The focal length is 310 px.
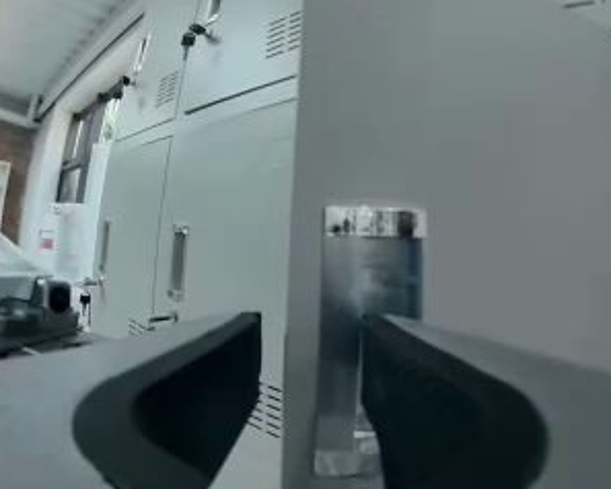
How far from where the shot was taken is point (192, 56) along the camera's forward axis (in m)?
0.47

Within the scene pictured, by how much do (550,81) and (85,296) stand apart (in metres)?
0.79

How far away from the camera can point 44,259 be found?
142.3 centimetres

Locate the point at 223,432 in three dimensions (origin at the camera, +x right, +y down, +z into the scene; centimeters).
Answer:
(-2.5, 6.0, 9.5)

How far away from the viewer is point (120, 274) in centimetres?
55.9

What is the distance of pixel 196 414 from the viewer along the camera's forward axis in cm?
8.2

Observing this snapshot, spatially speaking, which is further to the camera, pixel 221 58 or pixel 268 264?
pixel 221 58

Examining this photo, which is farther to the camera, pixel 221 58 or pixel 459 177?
pixel 221 58

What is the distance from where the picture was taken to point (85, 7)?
5.781ft

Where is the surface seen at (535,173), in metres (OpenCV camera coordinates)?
(0.119, -0.030, 0.136)

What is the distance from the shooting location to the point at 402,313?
0.416 ft

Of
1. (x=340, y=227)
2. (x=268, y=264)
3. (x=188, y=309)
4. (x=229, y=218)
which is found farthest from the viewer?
(x=188, y=309)

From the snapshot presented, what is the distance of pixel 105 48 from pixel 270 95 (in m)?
2.90

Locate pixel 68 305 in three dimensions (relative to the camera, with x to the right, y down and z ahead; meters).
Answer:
(-0.162, 0.050, 0.193)

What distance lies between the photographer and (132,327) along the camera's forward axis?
523mm

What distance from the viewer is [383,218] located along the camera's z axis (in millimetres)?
124

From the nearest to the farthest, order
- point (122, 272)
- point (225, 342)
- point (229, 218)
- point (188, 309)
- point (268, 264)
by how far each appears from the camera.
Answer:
1. point (225, 342)
2. point (268, 264)
3. point (229, 218)
4. point (188, 309)
5. point (122, 272)

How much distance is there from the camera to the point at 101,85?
2.62 metres

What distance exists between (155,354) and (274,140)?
0.31m

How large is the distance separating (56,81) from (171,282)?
169.89 inches

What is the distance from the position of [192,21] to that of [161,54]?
0.11m

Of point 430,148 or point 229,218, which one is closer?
point 430,148

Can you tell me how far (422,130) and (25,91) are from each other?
536.1cm
